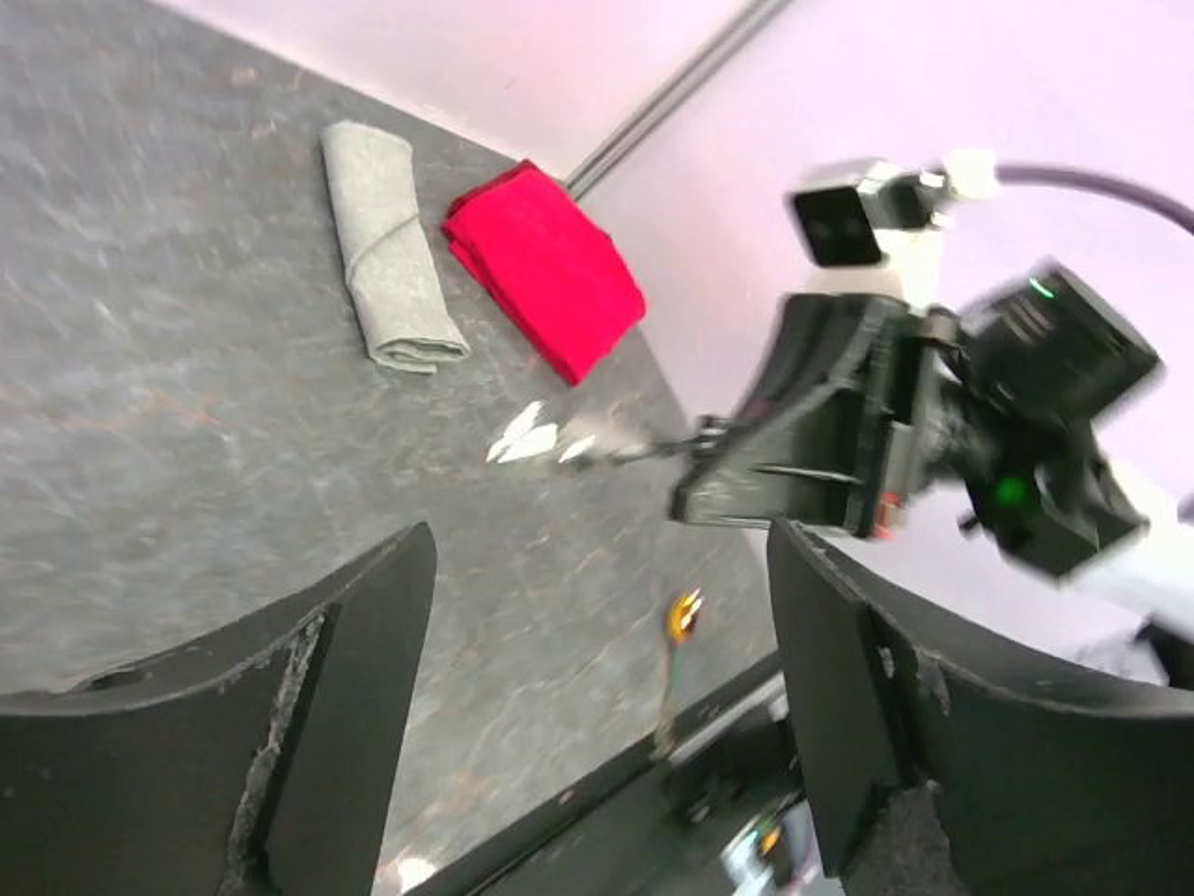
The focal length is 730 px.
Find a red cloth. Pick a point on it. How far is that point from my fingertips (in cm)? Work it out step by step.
Where the fingertips would meet: pixel (599, 542), depth: about 14.9 cm
Red cloth: pixel (549, 266), depth: about 81.7 cm
Forward = object depth - fingertip depth = 81.7 - 14.9 = 66.8 cm
Right of the fingertips: about -6.3 cm
Down from the fingertips: about -22.5 cm
Total distance = sqrt(forward^2 + right^2 + down^2) = sqrt(66.8^2 + (-6.3)^2 + (-22.5)^2) = 70.8 cm
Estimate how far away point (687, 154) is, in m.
0.994
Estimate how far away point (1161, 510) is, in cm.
40.8
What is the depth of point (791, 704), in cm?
13.8
